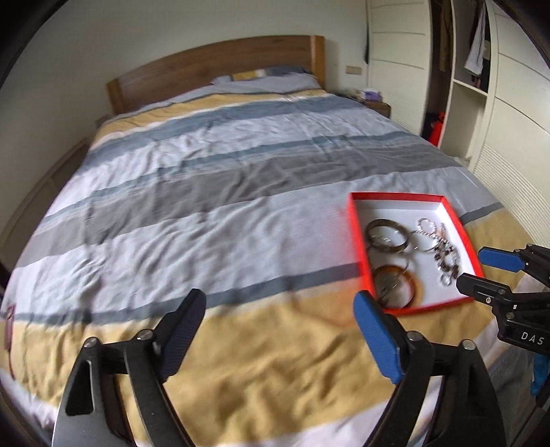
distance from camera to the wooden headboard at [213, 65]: 120.5cm.
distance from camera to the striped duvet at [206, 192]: 43.2cm.
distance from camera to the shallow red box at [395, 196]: 33.4cm.
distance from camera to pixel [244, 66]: 126.8cm.
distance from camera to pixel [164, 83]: 118.6cm.
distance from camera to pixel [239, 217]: 37.2cm.
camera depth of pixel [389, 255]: 29.4cm.
